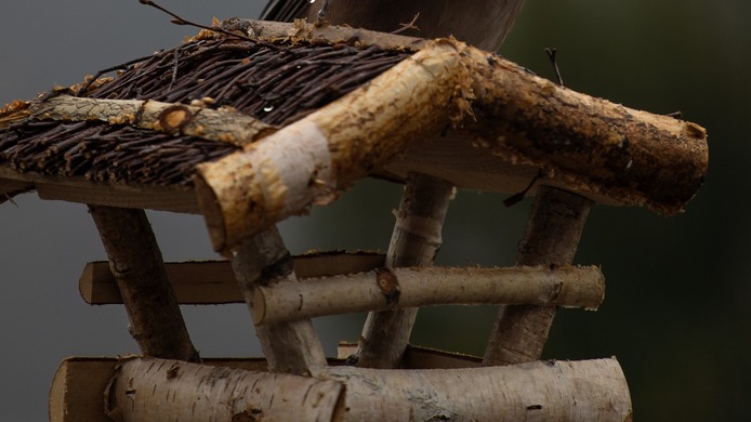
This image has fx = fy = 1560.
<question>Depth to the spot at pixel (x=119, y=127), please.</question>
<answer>Approximately 62.4 cm.</answer>
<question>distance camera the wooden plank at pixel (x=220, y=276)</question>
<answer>77.1 cm.</answer>
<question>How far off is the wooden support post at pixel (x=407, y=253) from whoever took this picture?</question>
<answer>Maybe 73.9 cm.</answer>
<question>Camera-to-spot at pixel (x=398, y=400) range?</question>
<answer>Maybe 62.6 cm.</answer>
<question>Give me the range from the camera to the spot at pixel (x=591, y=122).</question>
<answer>About 64.6 cm from the camera.</answer>
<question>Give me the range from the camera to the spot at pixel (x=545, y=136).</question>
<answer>Looks like 63.5 cm.</answer>
